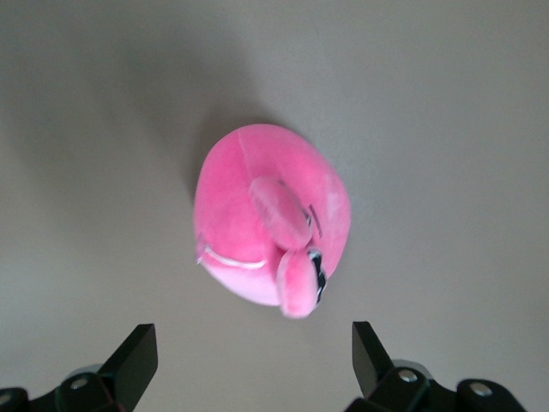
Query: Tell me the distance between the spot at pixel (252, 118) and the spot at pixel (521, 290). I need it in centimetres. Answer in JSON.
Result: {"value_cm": 42.0}
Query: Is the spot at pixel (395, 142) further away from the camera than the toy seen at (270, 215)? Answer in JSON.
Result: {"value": true}
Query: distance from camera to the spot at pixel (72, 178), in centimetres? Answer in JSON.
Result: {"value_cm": 39.9}
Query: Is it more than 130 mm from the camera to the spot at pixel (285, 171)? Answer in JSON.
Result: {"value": true}
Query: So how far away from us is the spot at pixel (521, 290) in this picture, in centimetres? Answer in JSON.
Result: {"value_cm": 44.1}
